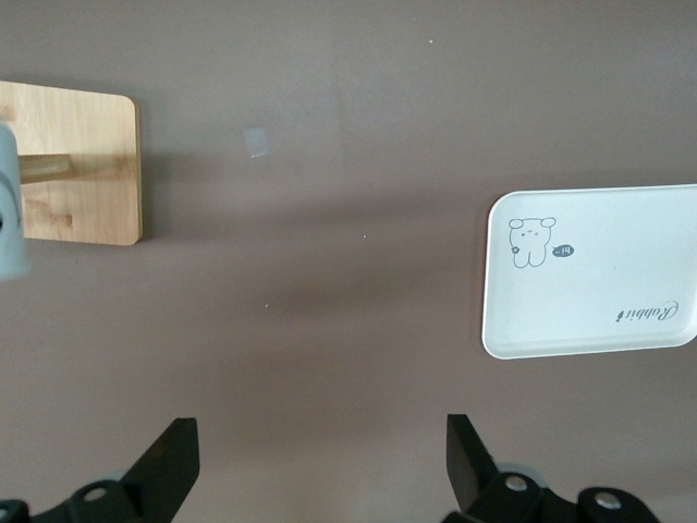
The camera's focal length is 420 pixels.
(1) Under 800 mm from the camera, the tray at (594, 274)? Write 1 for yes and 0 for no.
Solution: 1
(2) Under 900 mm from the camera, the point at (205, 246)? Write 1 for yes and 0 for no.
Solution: 1
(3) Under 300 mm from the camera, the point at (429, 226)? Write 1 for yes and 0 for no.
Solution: 0
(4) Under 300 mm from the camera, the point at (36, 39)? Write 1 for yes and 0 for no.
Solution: 0
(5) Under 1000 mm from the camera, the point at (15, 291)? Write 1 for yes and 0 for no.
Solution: 1
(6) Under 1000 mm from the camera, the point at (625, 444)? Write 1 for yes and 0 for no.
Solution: 1
